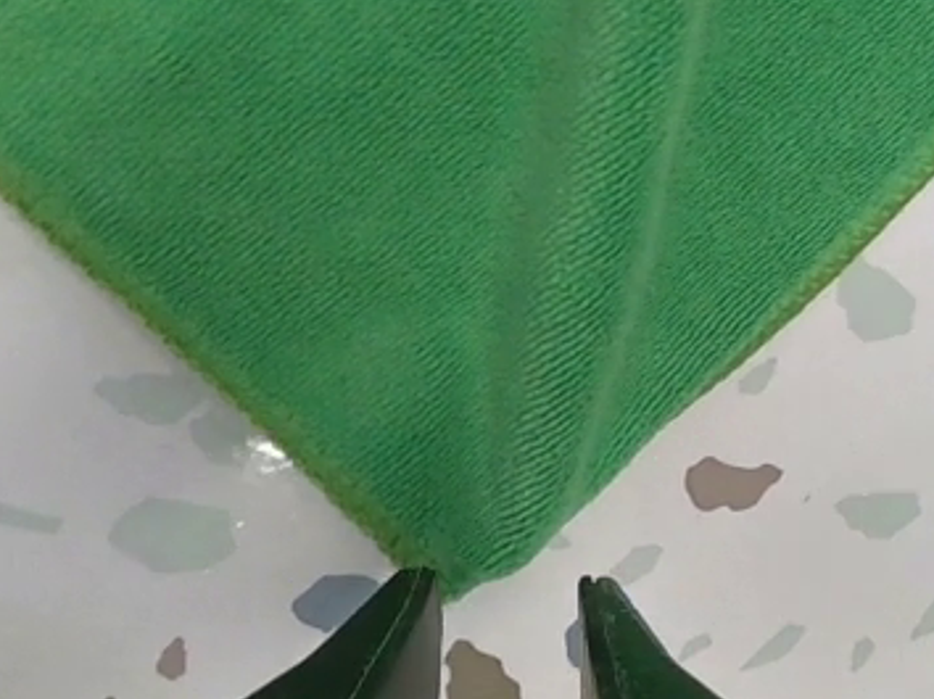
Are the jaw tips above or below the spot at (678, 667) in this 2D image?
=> Above.
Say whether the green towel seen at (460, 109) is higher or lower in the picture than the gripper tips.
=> Higher.
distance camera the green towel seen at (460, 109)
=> Approx. 15.5cm.
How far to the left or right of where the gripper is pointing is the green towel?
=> 0.7cm left.
